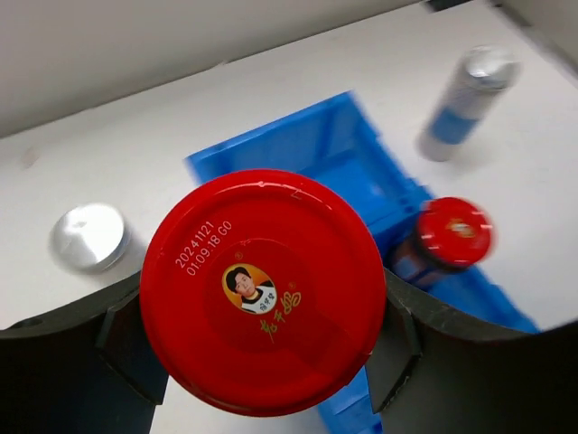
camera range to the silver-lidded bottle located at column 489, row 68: 38.3cm
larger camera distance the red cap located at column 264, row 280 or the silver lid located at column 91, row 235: the silver lid
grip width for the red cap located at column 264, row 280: 6.4cm
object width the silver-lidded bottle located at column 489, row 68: 5.4cm
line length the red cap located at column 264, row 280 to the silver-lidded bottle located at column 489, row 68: 41.4cm
